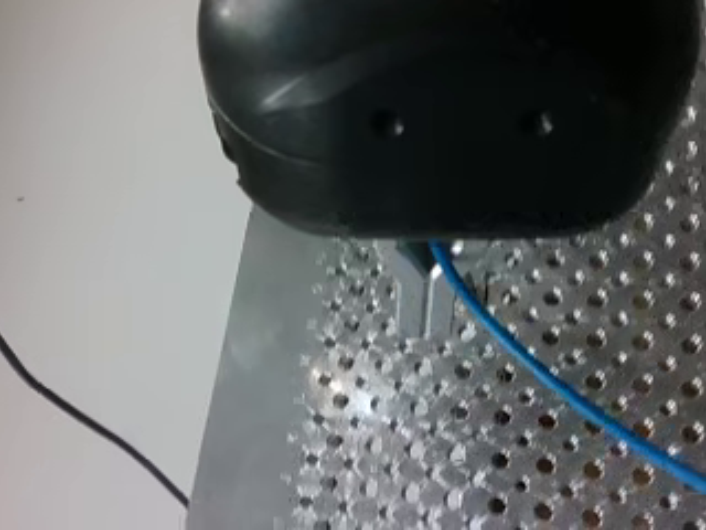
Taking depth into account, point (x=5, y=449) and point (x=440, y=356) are 104.3 cm apart.
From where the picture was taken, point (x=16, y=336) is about 118.1 cm away.
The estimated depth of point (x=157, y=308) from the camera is 111.4 cm.
